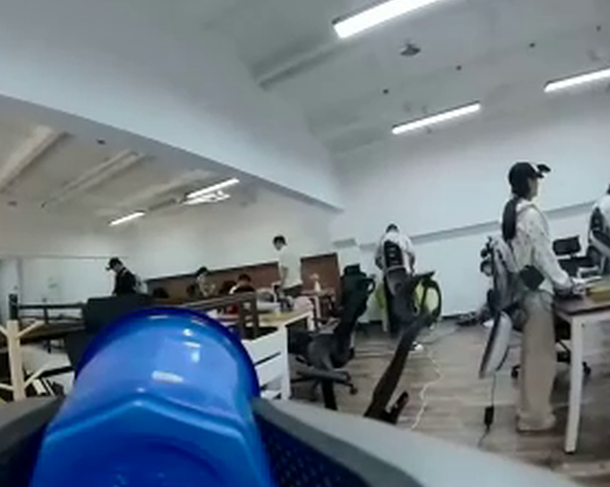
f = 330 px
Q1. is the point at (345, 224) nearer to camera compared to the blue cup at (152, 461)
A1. no

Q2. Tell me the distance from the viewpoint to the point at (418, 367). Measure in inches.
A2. 142.6

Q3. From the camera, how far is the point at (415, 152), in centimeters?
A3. 572.5

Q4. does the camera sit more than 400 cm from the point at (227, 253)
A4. yes

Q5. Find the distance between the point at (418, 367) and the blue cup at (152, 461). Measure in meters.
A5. 3.981

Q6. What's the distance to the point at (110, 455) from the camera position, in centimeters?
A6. 5.6

